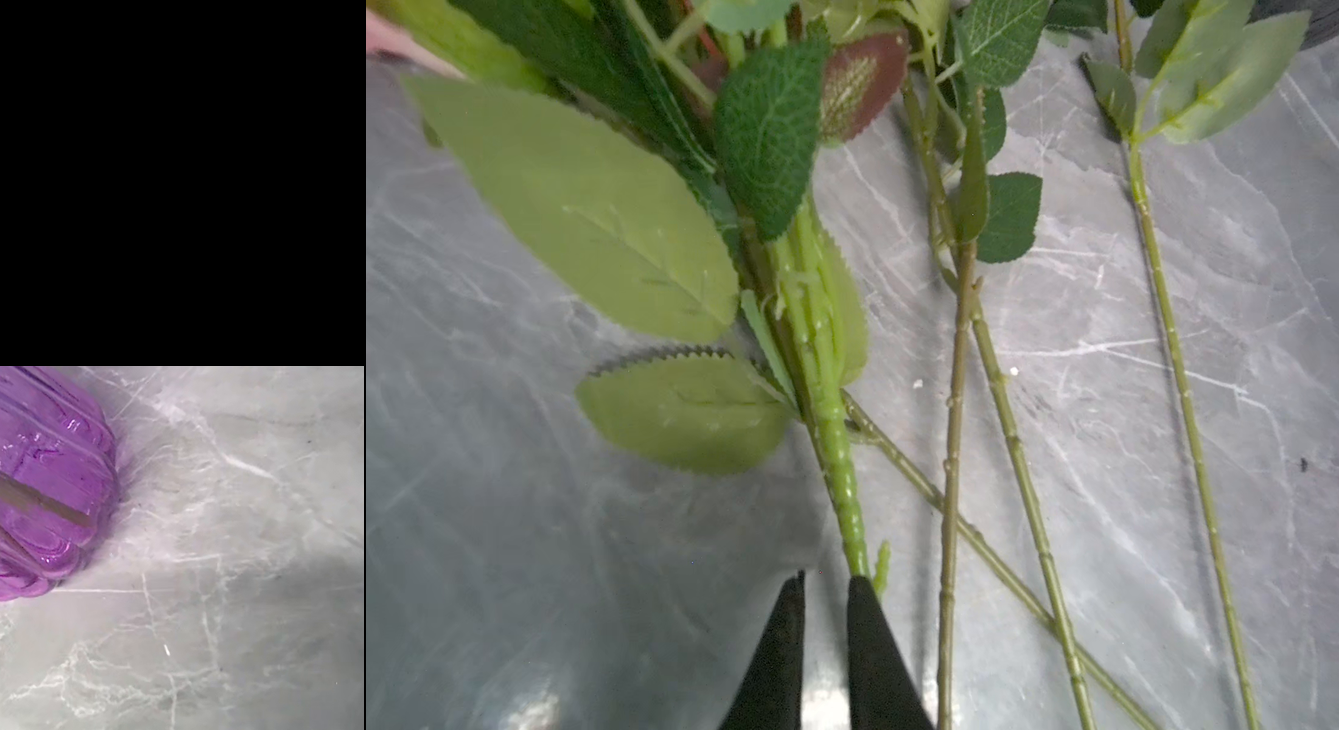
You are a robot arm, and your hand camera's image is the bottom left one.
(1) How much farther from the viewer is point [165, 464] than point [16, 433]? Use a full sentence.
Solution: From the camera, point [165, 464] is more distant than point [16, 433] by 6.3 cm.
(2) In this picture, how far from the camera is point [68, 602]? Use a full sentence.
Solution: Point [68, 602] has a depth from the camera of 22.1 cm.
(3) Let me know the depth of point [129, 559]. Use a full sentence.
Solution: Measured from the camera, point [129, 559] is 21.7 cm away.
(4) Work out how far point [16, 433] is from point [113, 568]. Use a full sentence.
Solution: The distance from point [16, 433] to point [113, 568] is 7.9 cm.
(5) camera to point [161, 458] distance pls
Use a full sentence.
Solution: The z-distance from the camera to point [161, 458] is 22.5 cm.
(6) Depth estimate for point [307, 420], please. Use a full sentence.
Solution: The camera sees point [307, 420] at a depth of 20.7 cm.
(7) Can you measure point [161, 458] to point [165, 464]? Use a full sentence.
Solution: As the crow flies, point [161, 458] to point [165, 464] is 0.4 cm.
